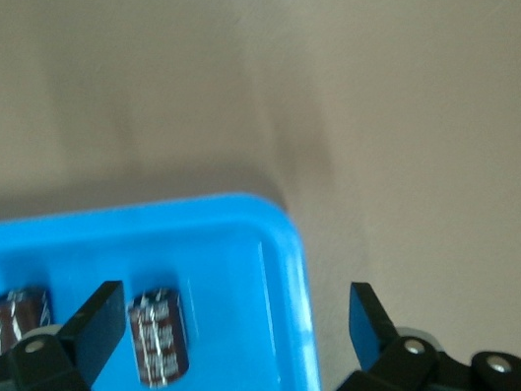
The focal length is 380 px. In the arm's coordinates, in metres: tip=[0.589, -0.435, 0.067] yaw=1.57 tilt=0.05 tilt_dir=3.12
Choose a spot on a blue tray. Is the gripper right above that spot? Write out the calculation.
Blue tray: pixel (228, 250)
Going straight down, the gripper lands at: (244, 254)
Error right in the image ≈ -0.009 m
Error up in the image ≈ 0.003 m
Image right, in the arm's axes = (cos(yaw), sin(yaw)) = (cos(1.57), sin(1.57)) = (0.001, 1.000)
Image up, in the arm's axes = (-sin(yaw), cos(yaw)) = (-1.000, 0.001)
Move = error right × image right + error up × image up = -0.009 × (0.001, 1.000) + 0.003 × (-1.000, 0.001) = (-0.003, -0.009) m
Goal = tip + move = (0.589, -0.435) + (-0.003, -0.009) = (0.586, -0.444) m
Distance to move = √((-0.003)² + (-0.009)²) = 0.009 m
Lined up (within 0.02 m)? 0.009 < 0.02, so yes
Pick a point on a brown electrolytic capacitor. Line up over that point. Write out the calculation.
Brown electrolytic capacitor: pixel (156, 319)
Going straight down, the gripper lands at: (244, 254)
Error right in the image ≈ -0.047 m
Error up in the image ≈ -0.026 m
Image right, in the arm's axes = (cos(yaw), sin(yaw)) = (cos(1.57), sin(1.57)) = (0.001, 1.000)
Image up, in the arm's axes = (-sin(yaw), cos(yaw)) = (-1.000, 0.001)
Move = error right × image right + error up × image up = -0.047 × (0.001, 1.000) + (-0.026) × (-1.000, 0.001) = (0.026, -0.047) m
Goal = tip + move = (0.589, -0.435) + (0.026, -0.047) = (0.615, -0.482) m
Distance to move = √(0.026² + (-0.047)²) = 0.054 m
Lined up already (within 0.02 m)? 0.054 ≥ 0.02, so no
